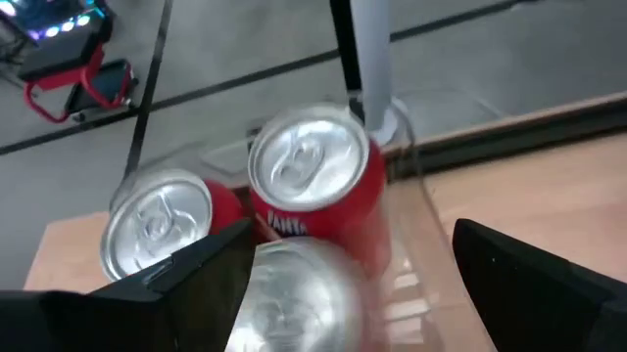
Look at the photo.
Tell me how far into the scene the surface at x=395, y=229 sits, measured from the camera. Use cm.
Approximately 23.7 cm.
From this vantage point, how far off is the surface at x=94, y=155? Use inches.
Approximately 64.2 in.
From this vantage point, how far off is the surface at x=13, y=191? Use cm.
Approximately 164.3 cm.
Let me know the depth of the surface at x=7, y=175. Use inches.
Approximately 67.9 in.
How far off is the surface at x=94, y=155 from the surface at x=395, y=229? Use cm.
Approximately 185.1 cm.
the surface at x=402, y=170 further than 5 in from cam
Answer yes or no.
Yes.
